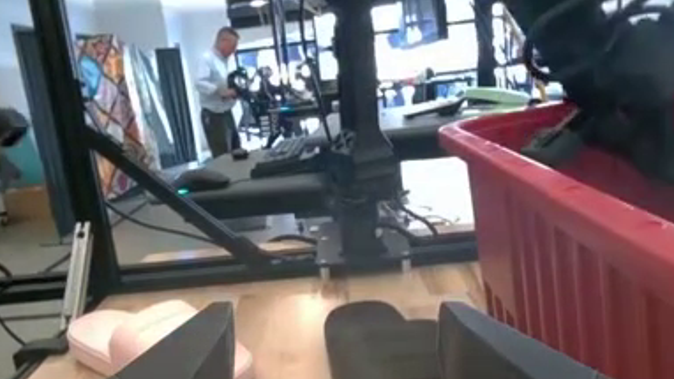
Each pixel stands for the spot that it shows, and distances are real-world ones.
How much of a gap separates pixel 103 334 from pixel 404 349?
12.70 inches

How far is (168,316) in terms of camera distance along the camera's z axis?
525 mm

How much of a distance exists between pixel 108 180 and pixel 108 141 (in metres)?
0.09

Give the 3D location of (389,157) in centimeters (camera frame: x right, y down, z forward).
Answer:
(6.6, -4.0, 76.4)

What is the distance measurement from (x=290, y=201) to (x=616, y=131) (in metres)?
0.67

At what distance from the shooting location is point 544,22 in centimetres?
46.7

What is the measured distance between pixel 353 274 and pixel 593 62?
39.7 cm

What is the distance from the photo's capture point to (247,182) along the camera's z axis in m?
1.13

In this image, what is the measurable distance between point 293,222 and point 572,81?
24.73 inches

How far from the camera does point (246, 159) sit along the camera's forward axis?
1389 mm

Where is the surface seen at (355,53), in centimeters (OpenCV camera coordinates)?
(2.0, -16.6, 71.8)

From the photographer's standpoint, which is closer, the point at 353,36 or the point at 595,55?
the point at 595,55

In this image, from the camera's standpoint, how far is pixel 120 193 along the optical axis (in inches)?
32.15

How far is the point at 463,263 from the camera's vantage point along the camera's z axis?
2.468 ft

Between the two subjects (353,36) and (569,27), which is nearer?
(569,27)

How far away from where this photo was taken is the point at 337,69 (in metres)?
0.73

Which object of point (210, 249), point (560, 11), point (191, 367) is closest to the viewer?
point (191, 367)

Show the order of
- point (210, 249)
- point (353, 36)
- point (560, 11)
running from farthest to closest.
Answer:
1. point (210, 249)
2. point (353, 36)
3. point (560, 11)

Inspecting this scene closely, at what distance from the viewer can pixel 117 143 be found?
72.7 cm

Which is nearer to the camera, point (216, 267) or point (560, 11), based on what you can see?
point (560, 11)

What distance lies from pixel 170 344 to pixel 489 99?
1.10 meters

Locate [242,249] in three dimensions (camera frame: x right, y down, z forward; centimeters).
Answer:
(-13.0, 8.2, 77.2)

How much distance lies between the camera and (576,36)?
18.36 inches
